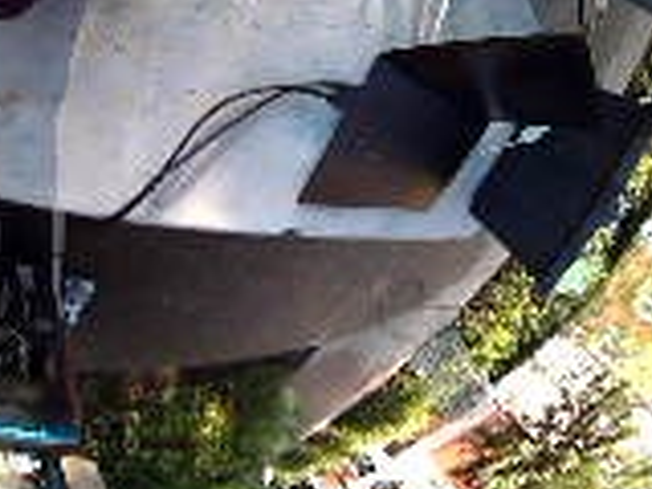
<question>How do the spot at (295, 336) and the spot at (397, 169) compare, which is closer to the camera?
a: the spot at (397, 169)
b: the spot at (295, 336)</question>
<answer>a</answer>
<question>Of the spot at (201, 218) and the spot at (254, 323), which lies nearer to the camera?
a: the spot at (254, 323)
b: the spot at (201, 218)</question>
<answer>b</answer>
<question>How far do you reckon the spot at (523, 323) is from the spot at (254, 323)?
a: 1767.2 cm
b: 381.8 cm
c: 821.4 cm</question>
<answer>b</answer>
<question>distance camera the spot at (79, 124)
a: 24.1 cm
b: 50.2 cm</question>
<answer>a</answer>
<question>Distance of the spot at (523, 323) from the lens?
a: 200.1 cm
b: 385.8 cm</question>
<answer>b</answer>
